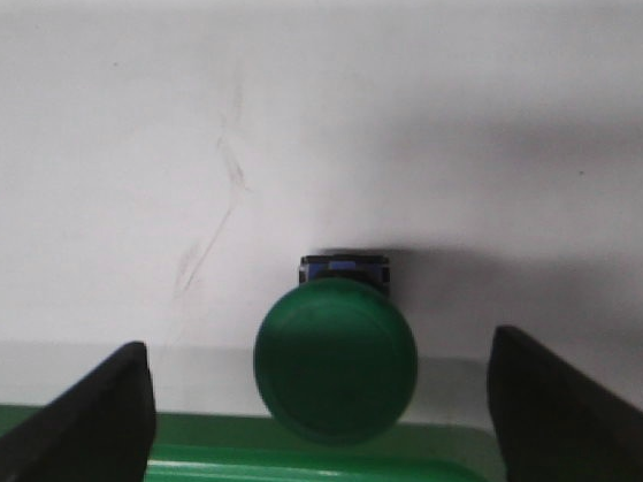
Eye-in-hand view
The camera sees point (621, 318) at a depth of 204 millimeters.
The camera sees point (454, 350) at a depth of 207 millimeters.
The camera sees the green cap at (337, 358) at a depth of 133 millimeters.
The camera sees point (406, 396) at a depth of 133 millimeters.
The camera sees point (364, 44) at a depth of 204 millimeters.
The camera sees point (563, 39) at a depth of 199 millimeters.
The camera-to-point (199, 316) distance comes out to 213 millimeters.
